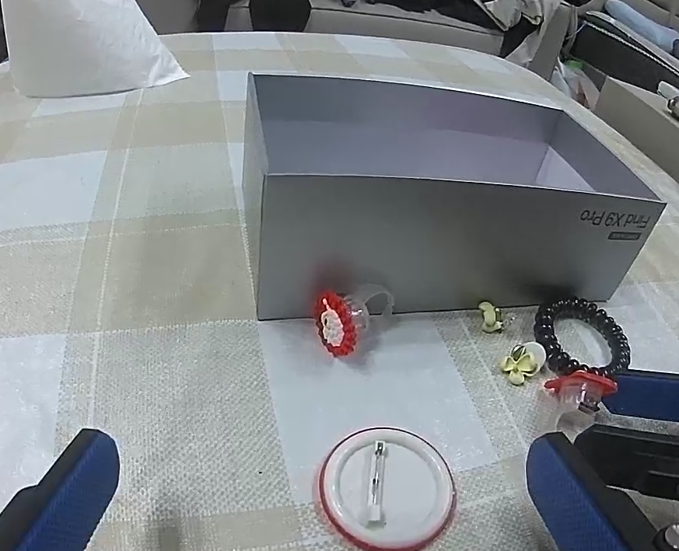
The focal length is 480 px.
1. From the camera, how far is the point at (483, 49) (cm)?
130.4 cm or so.
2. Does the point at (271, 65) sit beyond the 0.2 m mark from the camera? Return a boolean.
True
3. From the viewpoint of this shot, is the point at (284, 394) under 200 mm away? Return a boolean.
True
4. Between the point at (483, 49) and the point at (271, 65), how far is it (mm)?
Around 1141 mm.
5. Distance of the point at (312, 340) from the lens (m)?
Roughly 0.177 m from the viewpoint.
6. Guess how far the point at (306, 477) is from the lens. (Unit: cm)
Roughly 13.5 cm.
